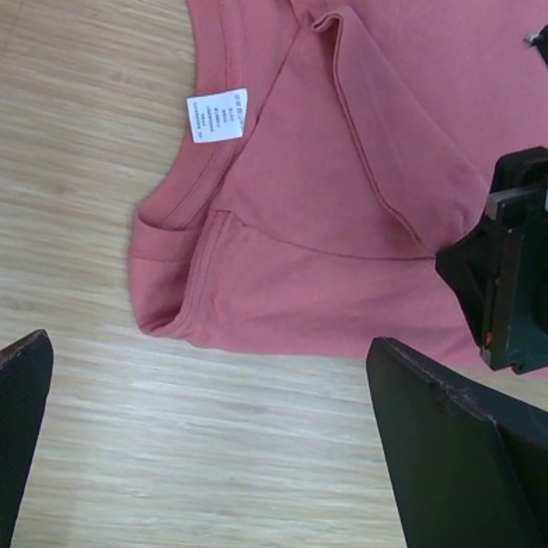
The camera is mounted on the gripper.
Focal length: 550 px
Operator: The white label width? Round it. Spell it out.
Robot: Three centimetres
